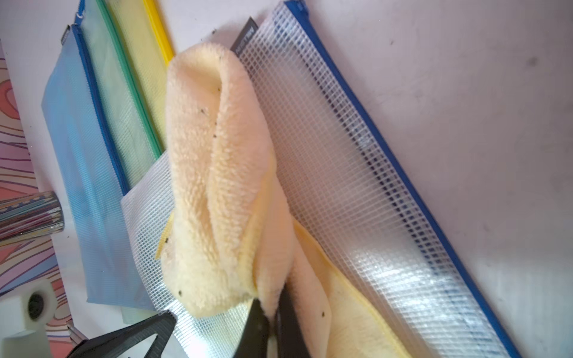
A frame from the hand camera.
[request] Does the surface at (172, 140) lie farther from the camera than the document bag at (341, 154)?
1) Yes
2) No
[reply] 2)
[request] Report the depth value at the surface at (370, 281).
1) 3 inches
2) 5 inches
3) 8 inches
[reply] 2)
[request] Along the viewing direction, how far away is the surface at (196, 25)?
1) 6 inches
2) 11 inches
[reply] 1)
